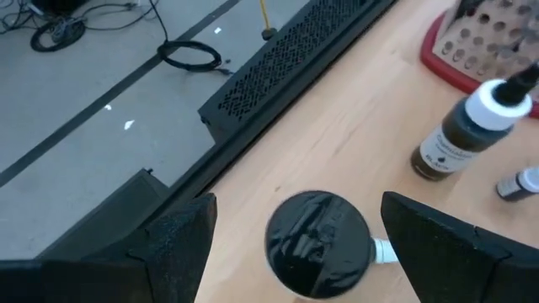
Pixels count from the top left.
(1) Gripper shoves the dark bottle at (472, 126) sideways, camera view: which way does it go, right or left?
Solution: right
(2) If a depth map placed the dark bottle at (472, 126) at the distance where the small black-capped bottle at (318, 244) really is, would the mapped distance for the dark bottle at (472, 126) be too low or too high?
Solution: too low
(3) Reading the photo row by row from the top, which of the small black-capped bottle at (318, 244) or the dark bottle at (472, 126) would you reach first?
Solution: the dark bottle
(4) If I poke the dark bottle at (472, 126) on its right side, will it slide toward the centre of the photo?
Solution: yes
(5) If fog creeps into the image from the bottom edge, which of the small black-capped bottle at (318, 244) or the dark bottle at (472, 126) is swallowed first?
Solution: the small black-capped bottle
